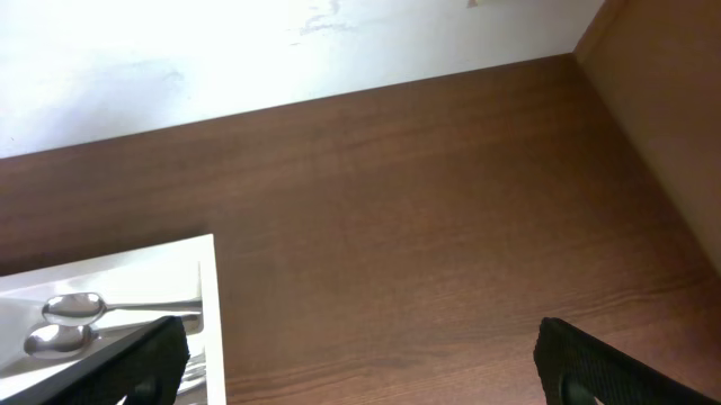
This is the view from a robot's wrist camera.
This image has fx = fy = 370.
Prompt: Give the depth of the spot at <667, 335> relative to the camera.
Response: 0.438 metres

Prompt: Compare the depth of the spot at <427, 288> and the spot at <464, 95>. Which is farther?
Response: The spot at <464, 95>

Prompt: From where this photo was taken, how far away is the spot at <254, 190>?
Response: 0.528 metres

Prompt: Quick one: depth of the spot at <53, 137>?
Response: 0.543 metres

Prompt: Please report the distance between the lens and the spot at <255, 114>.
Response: 0.588 metres

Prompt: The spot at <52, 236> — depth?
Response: 0.501 metres

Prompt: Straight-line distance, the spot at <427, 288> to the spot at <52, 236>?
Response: 0.516 metres

